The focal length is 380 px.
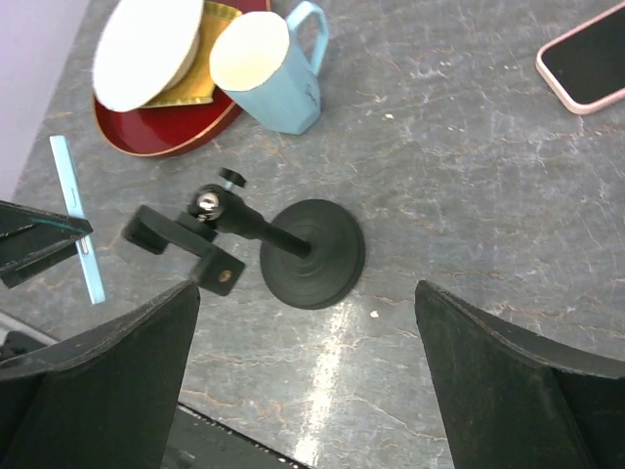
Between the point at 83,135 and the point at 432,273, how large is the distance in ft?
1.847

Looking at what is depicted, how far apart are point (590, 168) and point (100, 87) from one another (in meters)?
0.576

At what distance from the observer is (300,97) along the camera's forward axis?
37.0 centimetres

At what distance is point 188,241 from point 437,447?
261 millimetres

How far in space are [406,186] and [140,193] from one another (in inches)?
13.92

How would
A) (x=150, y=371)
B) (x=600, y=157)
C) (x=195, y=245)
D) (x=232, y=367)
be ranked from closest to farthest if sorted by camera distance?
(x=150, y=371)
(x=195, y=245)
(x=600, y=157)
(x=232, y=367)

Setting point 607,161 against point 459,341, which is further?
point 607,161

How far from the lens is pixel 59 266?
1.783ft

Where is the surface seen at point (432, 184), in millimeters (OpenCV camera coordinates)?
(116, -49, 364)

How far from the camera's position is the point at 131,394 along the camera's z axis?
0.093m

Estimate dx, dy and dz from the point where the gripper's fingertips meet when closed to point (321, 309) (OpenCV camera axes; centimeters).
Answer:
(1.3, 5.2, 22.7)

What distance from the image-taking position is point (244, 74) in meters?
0.339

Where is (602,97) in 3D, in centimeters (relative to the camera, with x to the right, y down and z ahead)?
(24.2, -11.5, 31.4)

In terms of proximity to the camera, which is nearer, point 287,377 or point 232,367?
point 287,377

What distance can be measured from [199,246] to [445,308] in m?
0.142

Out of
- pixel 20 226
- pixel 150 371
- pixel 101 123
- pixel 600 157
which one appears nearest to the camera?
pixel 150 371

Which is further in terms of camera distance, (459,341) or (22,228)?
(22,228)

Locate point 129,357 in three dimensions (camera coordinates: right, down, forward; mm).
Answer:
(-44, 29, 92)

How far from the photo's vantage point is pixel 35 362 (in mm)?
75

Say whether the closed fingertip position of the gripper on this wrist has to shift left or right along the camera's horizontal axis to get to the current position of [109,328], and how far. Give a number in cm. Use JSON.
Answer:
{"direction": "left", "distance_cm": 4.9}

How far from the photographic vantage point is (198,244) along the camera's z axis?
0.212 metres

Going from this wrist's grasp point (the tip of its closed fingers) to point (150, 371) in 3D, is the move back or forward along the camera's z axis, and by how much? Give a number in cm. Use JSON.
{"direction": "back", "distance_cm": 4.5}

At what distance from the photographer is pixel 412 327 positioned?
13.41 inches

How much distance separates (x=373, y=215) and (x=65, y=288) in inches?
17.33

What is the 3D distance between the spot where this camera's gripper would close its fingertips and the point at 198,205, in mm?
120

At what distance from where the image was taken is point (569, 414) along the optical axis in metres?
0.061

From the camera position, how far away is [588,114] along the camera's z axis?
32.6 cm
